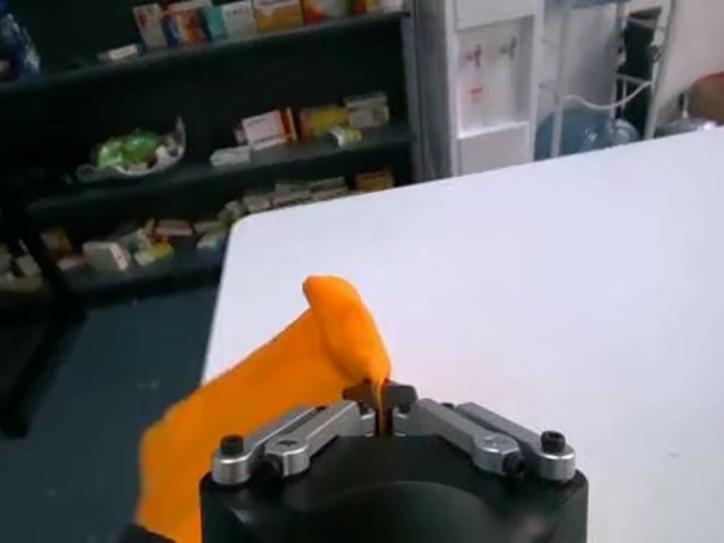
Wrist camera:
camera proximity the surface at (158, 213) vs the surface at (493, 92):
The surface at (493, 92).
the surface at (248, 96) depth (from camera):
5.7 feet.
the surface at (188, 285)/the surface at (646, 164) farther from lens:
The surface at (188, 285).
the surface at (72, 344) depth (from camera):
5.9 feet.
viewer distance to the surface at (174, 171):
5.5 feet.
